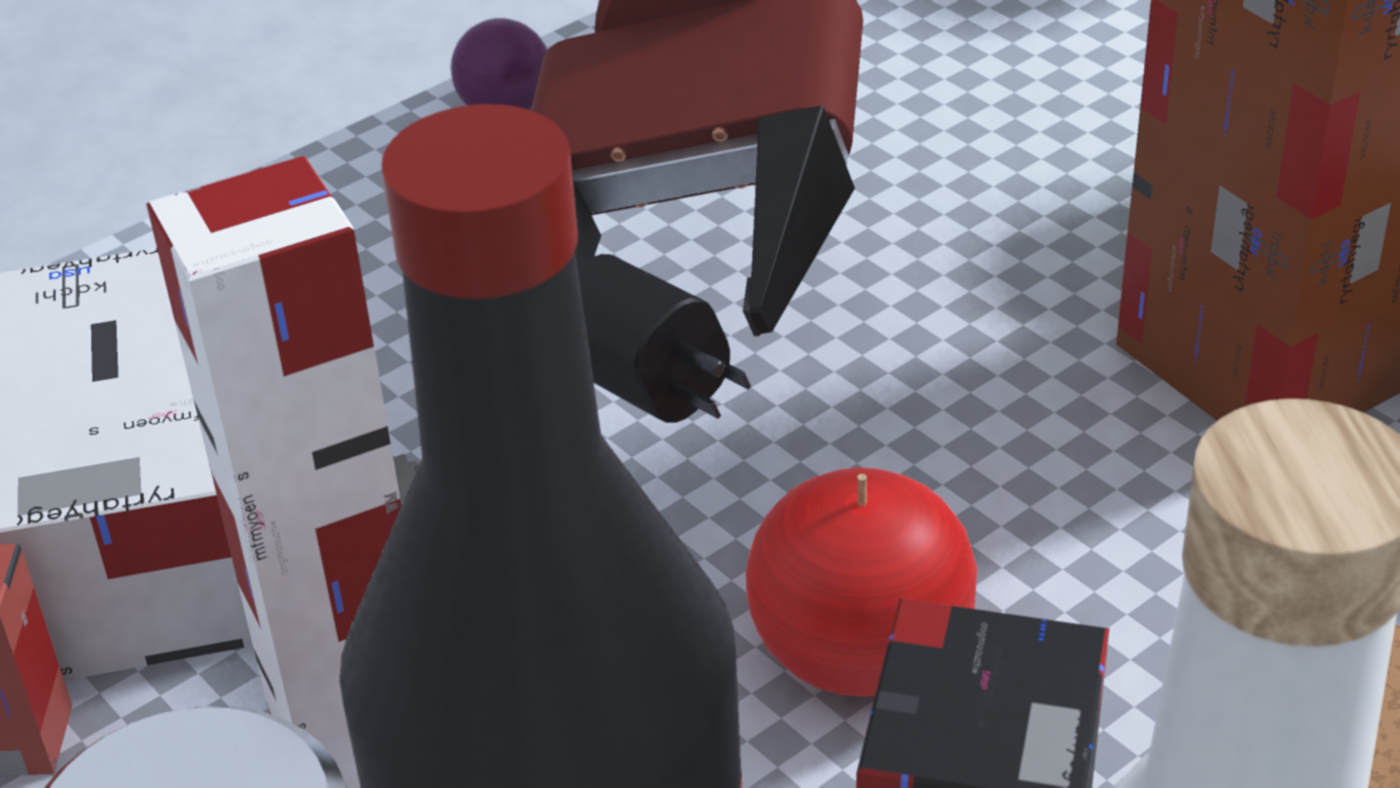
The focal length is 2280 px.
Q1. What's the as-the-crow-flies distance from the ball at (498, 63) to the box at (110, 469)?
A. 17.5 centimeters B. 28.3 centimeters
A1. B

Q2. Which has the larger depth value, the ball at (498, 63) or point (124, 590)?
A. the ball at (498, 63) B. point (124, 590)
A2. A

Q3. What depth does the camera see the box at (110, 469) at?
A. 122.1 centimeters B. 66.6 centimeters C. 223.8 centimeters D. 36.3 centimeters
A3. B

